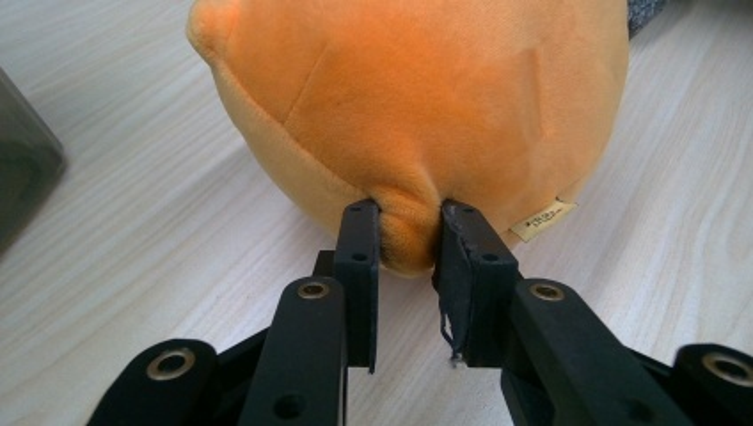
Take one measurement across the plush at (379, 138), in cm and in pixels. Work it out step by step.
Real span ≈ 10.7 cm
Opposite edges: (245, 138), (608, 138)
Span in the image = 608 - 245 = 363 px
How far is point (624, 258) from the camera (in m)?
0.163
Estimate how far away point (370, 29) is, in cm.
8.7
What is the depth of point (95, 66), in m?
0.255
